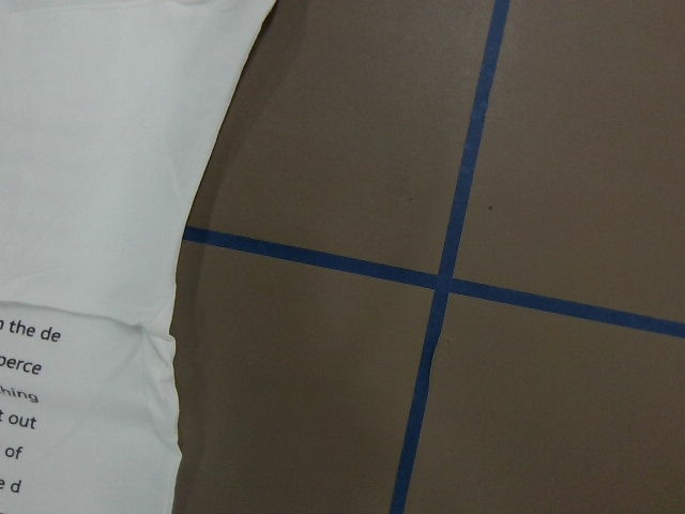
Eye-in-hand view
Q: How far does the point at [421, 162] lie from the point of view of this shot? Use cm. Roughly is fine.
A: 33
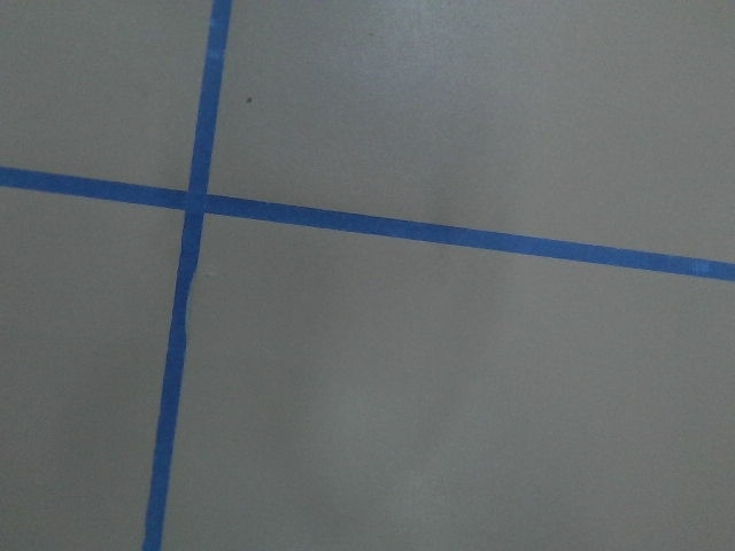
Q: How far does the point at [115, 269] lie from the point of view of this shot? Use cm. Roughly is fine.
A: 28
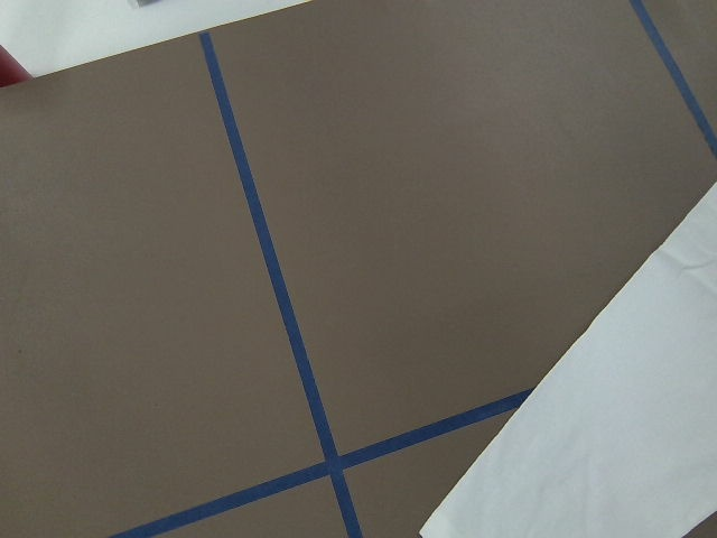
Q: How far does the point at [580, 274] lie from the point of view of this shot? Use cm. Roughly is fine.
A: 43
